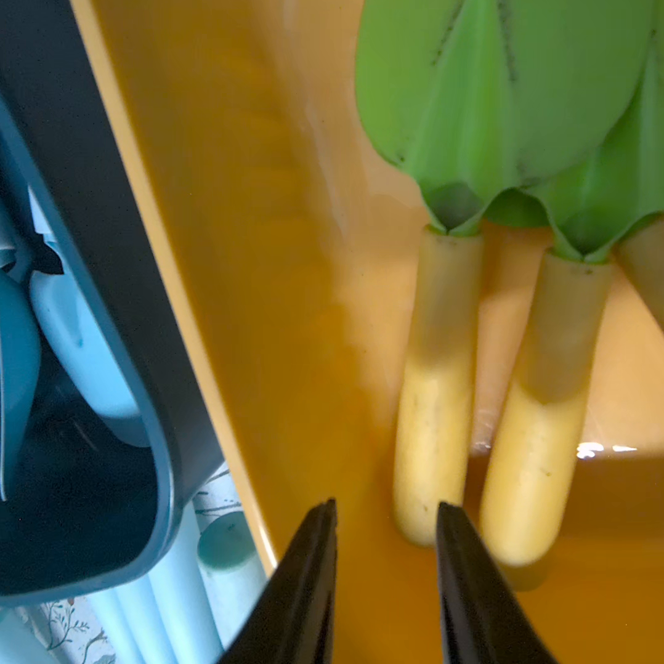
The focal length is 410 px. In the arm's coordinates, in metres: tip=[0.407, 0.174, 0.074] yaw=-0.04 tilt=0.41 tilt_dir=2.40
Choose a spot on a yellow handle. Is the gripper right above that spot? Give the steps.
Yellow handle: at (538, 434)
Spot straight below the gripper: (427, 453)
Offset right in the image ≈ 0.031 m
Offset up in the image ≈ 0.011 m
Image right, in the arm's axes = (cos(yaw), sin(yaw)) = (cos(-0.04), sin(-0.04)) = (0.999, -0.040)
Image up, in the arm's axes = (-sin(yaw), cos(yaw)) = (0.040, 0.999)
Move = offset right × image right + offset up × image up = 0.031 × (0.999, -0.040) + 0.011 × (0.040, 0.999) = (0.031, 0.010) m
New position = tip + move = (0.407, 0.174) + (0.031, 0.010) = (0.438, 0.184) m
Distance to move = √(0.031² + 0.010²) = 0.033 m
Lined up (within 0.02 m)? 0.033 ≥ 0.02, so no
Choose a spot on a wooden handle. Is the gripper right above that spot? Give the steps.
Wooden handle: at (435, 411)
Spot straight below the gripper: (427, 453)
Offset right in the image ≈ 0.002 m
Offset up in the image ≈ 0.013 m
Image right, in the arm's axes = (cos(yaw), sin(yaw)) = (cos(-0.04), sin(-0.04)) = (0.999, -0.040)
Image up, in the arm's axes = (-sin(yaw), cos(yaw)) = (0.040, 0.999)
Move = offset right × image right + offset up × image up = 0.002 × (0.999, -0.040) + 0.013 × (0.040, 0.999) = (0.003, 0.013) m
New position = tip + move = (0.407, 0.174) + (0.003, 0.013) = (0.410, 0.187) m
Distance to move = √(0.003² + 0.013²) = 0.013 m
Lined up (within 0.02 m)? 0.013 < 0.02, so yes
